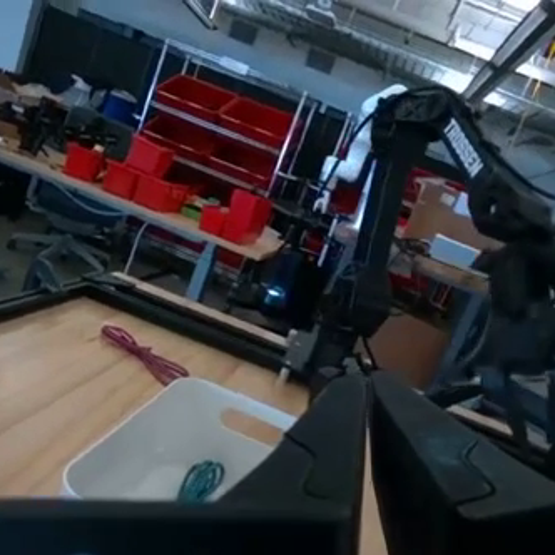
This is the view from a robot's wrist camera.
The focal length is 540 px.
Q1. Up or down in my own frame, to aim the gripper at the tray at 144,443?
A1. It's down.

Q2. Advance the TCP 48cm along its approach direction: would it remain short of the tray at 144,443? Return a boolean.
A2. False

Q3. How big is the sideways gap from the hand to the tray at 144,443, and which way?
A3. 14.5cm to the left, roughly.

